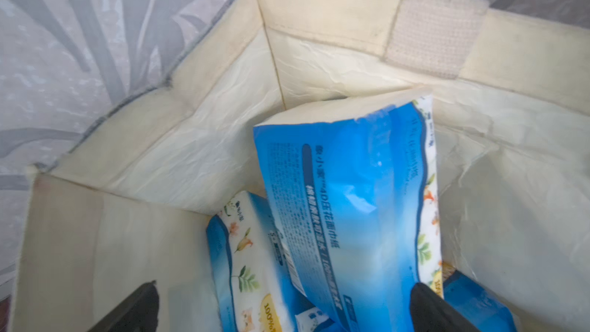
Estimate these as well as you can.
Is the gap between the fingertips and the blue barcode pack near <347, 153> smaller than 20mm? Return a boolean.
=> False
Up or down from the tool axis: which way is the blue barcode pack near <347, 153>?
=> Up
